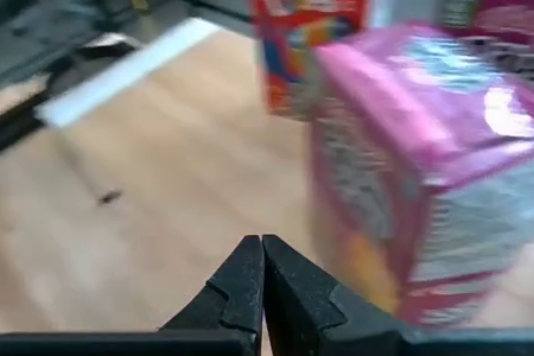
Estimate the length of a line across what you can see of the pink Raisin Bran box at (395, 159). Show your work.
True size ≈ 7.4 cm
Edge pixels: (313, 107), (526, 241)
Size in pixels = √((526 − 313)² + (241 − 107)²) = 252 px
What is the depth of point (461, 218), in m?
0.102
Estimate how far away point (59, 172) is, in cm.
53.5
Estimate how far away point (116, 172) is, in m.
0.292
